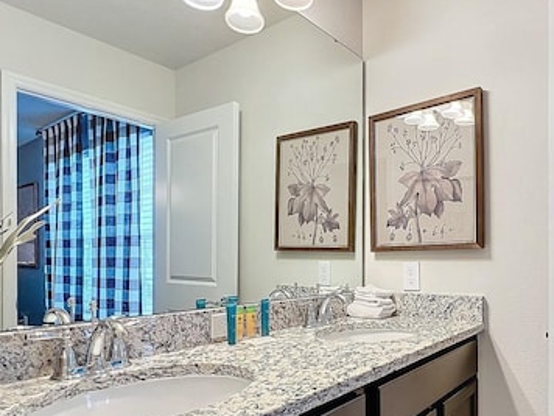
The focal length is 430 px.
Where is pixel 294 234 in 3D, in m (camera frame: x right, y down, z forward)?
(0.08, 0.11, 1.73)

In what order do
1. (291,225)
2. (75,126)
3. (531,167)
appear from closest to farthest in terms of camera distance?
(75,126)
(531,167)
(291,225)

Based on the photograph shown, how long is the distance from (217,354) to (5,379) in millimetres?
436

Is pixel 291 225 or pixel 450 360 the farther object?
pixel 291 225

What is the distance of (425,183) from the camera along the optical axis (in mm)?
1683

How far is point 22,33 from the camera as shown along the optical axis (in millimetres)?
1120

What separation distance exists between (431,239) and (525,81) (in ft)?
2.15

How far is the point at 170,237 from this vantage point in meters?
1.33

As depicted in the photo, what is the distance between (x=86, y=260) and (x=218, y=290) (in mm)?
399

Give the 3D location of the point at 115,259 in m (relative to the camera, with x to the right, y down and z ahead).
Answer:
(-0.40, 0.14, 1.20)

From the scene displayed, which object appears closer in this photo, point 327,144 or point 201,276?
point 201,276

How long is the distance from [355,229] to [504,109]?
77 cm

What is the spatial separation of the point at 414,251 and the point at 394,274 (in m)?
0.14

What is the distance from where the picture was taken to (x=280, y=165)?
1704 mm

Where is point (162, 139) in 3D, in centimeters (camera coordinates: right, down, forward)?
(-31, -18, 134)

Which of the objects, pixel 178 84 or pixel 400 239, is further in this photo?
pixel 400 239

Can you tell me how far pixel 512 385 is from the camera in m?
1.35

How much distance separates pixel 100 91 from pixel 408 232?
1.16 meters

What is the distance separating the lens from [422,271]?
1.68m

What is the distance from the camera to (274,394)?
2.50 ft

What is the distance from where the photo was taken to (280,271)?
64.7 inches

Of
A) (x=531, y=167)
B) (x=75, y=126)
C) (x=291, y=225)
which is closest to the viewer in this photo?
(x=75, y=126)

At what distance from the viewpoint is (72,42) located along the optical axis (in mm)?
1190
